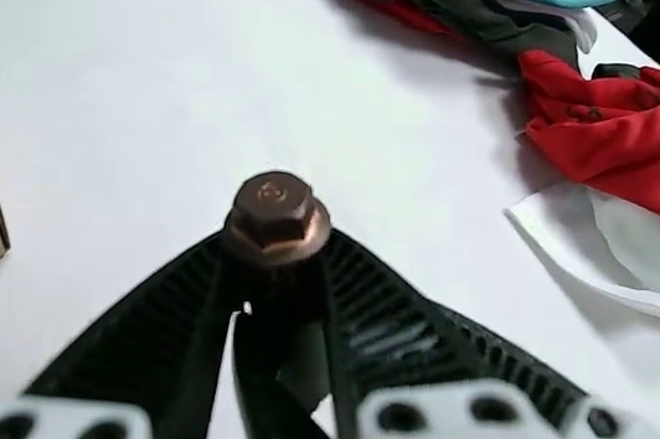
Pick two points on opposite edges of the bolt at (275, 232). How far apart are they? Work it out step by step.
Actual size ≈ 2.0 cm
Endpoints: (262, 267), (297, 177)
Apparent size = √((297 − 262)² + (267 − 177)²) = 97 px
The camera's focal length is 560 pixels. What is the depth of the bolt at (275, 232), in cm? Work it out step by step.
Distance = focal length × actual size ÷ apparent size = 560 × 2.0 ÷ 97 = 11.5 cm
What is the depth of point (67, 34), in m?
0.31
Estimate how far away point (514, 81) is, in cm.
39.9
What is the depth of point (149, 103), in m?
0.30
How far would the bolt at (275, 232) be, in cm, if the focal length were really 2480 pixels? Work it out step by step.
Distance = focal length × actual size ÷ apparent size = 2480 × 2.0 ÷ 97 = 51.1 cm
